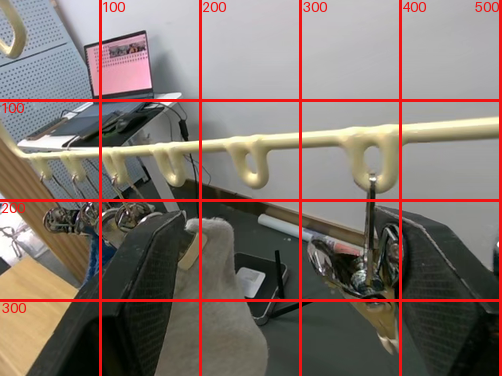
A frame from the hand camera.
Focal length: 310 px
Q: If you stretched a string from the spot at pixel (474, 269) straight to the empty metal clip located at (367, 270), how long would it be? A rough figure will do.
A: ~4 cm.
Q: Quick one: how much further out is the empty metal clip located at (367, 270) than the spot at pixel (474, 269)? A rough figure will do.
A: ~3 cm.
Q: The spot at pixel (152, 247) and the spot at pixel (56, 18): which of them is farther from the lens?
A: The spot at pixel (56, 18).
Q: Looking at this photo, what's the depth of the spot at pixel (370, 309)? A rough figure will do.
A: ~10 cm.
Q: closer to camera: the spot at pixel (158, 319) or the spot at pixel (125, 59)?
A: The spot at pixel (158, 319).
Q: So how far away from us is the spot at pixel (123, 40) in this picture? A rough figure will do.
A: ~110 cm.
